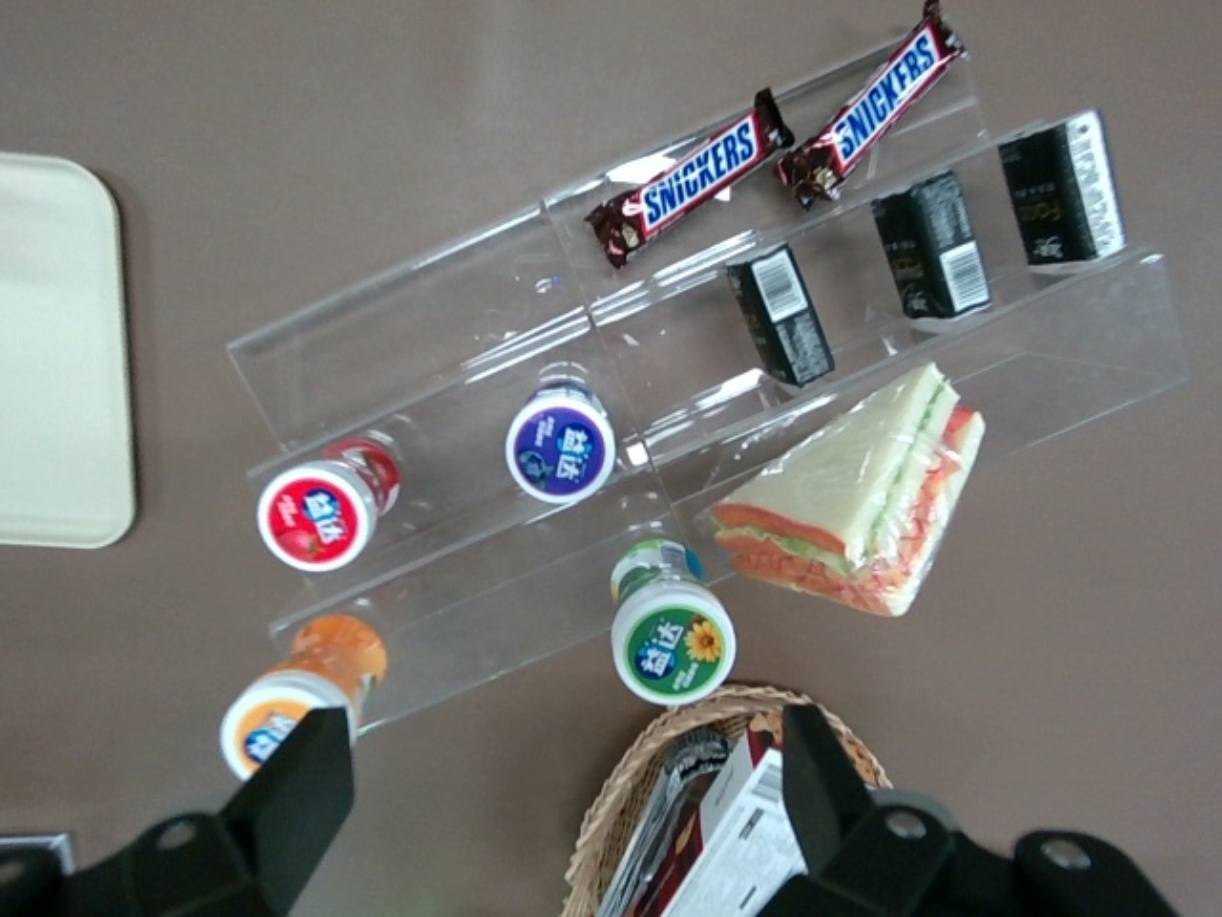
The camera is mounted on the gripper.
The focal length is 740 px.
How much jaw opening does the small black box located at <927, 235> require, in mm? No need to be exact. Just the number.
48

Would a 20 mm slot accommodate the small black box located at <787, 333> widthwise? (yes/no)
No.

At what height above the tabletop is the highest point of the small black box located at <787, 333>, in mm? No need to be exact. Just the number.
141

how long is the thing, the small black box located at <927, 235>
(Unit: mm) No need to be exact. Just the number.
70

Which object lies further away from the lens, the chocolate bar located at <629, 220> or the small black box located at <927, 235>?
chocolate bar

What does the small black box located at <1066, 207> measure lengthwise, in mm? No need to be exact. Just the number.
70

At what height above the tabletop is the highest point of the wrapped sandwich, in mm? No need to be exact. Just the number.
253

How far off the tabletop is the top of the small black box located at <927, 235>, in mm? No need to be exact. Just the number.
141

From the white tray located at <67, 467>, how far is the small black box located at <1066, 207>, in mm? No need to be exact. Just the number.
661

